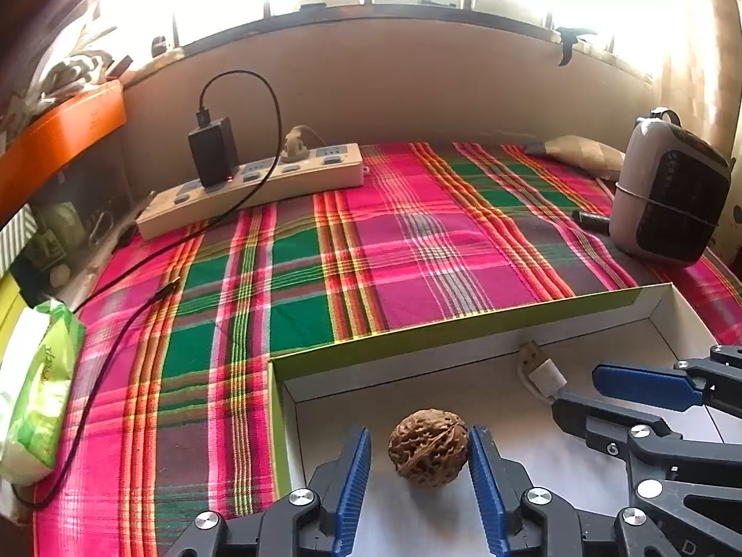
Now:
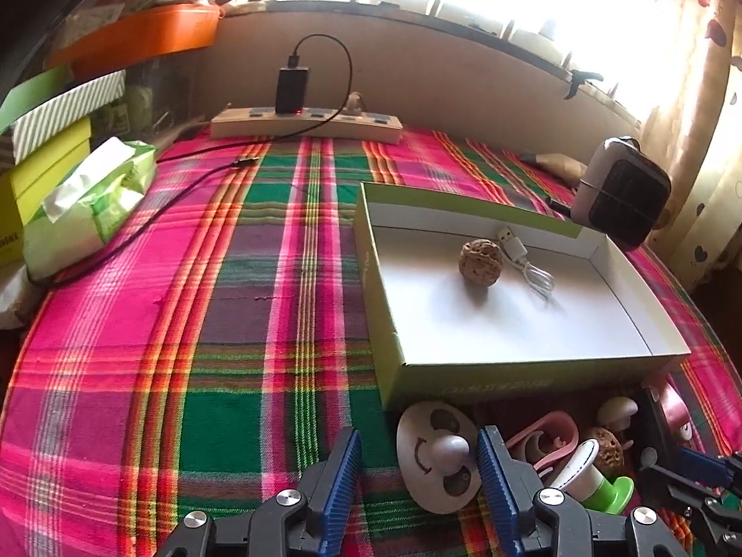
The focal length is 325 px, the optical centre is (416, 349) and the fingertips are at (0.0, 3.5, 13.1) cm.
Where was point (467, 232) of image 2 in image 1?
[457, 364]
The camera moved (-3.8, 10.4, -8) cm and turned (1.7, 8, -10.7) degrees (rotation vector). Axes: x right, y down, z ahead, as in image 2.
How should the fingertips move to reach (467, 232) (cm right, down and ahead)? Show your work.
In image 1: (457, 364)
Lens distortion: small
Without the rotation = (457, 364) rotated by (-1.7, -8, 10.7) degrees = (407, 377)
Shift in y = 377 - 232 = 145 px
Pixels from centre = 377 - 349 = 28 px
Depth = (focal length * move down - pixels from centre * move ahead) / shift = (325 * 10.4 - 28 * (-8)) / 145 = (3380 - (-224)) / 145 = 3604 / 145 = 24.9 cm
Right of the camera: about 4.2 cm
Down from the camera: about -9.4 cm
From the fingertips = (right, down, depth) - fingertips = (4.2, -9.4, 24.9) - (0.0, 3.5, 13.1) = (4.2, -12.9, 11.8) cm
Between the fingers? no
